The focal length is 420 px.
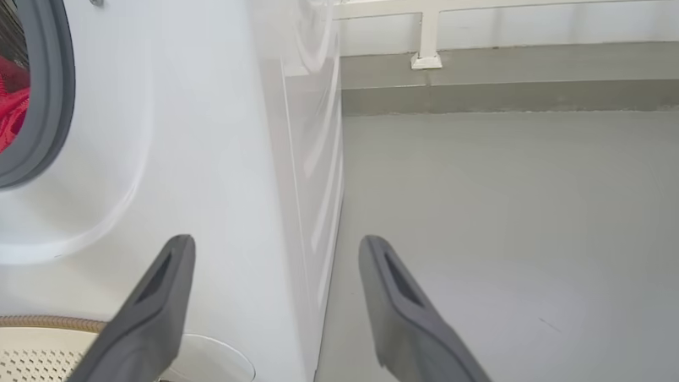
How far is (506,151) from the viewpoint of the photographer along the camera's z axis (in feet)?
3.10

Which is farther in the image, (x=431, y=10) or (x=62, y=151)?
(x=431, y=10)

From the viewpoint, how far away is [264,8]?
24.0cm

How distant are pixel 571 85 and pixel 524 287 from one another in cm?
61.3

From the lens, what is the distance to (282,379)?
0.43 metres

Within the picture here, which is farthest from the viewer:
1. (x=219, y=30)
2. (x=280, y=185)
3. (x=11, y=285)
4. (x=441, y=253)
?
(x=441, y=253)

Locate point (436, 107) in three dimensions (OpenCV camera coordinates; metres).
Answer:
(0.231, -0.206, 1.100)

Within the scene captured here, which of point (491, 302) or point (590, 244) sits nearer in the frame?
point (491, 302)

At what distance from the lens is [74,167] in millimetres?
313

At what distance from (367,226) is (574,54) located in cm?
79.9

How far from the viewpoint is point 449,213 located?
2.566 feet

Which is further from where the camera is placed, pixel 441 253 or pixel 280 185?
pixel 441 253

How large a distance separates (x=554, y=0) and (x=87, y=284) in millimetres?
1172

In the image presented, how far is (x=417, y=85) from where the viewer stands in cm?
108.0

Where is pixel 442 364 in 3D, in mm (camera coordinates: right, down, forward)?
(17, 30, 73)

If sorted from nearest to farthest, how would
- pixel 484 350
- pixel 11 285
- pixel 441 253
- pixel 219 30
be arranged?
pixel 219 30, pixel 11 285, pixel 484 350, pixel 441 253

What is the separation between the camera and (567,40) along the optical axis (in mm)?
1236

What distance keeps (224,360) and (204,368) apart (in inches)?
1.34

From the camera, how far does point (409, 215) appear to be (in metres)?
0.78

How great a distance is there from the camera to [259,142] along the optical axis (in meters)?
0.27

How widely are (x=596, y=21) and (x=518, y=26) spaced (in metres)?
0.19

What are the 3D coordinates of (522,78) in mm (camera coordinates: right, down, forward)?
(418, -262, 1071)

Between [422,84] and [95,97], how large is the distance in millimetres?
910
